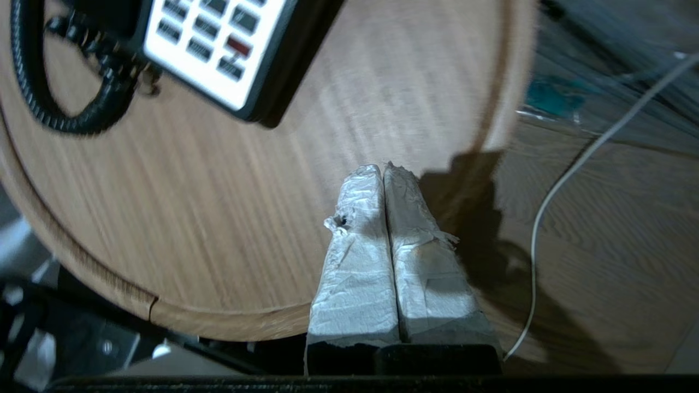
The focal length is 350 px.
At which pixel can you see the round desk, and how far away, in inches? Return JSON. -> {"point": [229, 218], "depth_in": 9.5}
